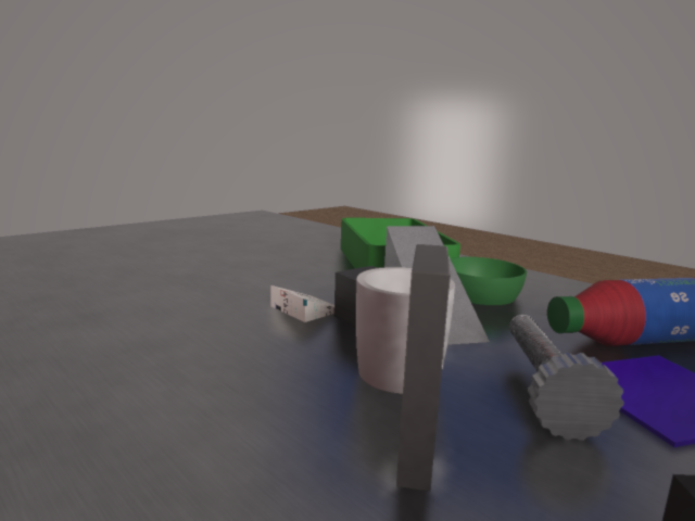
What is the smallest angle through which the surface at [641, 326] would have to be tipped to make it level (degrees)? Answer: 87°
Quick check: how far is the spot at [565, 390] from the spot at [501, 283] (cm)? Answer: 22.2 centimetres
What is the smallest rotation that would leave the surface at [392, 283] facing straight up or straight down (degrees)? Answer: 89°
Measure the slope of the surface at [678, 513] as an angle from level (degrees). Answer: 90°
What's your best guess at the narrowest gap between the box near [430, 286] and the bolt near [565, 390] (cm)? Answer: 5.5 centimetres
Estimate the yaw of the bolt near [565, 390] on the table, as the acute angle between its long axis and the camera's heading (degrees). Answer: 3°
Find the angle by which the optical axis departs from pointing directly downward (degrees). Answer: 75°
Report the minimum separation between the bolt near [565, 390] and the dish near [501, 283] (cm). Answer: 10.7 centimetres
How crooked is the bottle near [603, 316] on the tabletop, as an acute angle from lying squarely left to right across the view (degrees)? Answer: 11°
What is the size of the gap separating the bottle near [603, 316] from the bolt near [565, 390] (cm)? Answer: 2.9 centimetres
